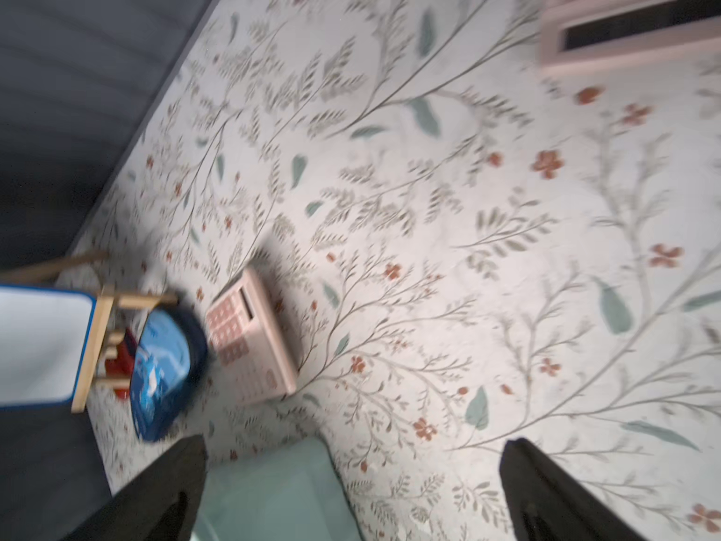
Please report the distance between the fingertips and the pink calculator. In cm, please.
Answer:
27.6 cm
